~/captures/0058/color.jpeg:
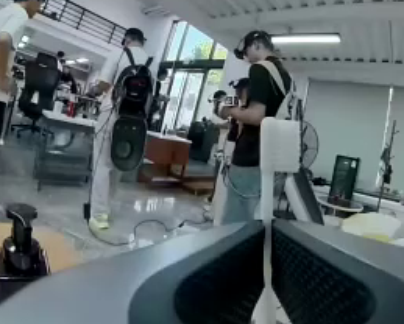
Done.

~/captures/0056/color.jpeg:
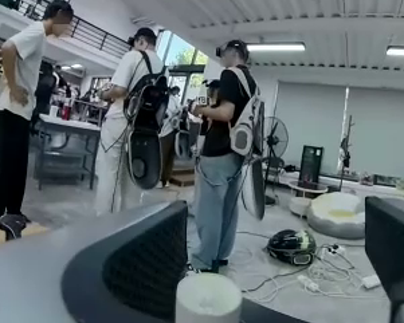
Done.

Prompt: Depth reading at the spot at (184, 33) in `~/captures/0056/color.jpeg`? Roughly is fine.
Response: 3.4 metres.

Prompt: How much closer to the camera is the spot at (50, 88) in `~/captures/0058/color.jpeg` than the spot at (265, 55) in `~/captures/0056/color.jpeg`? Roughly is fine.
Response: 1.0 metres.

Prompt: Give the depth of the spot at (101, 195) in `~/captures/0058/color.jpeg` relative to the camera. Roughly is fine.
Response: 2.1 metres.

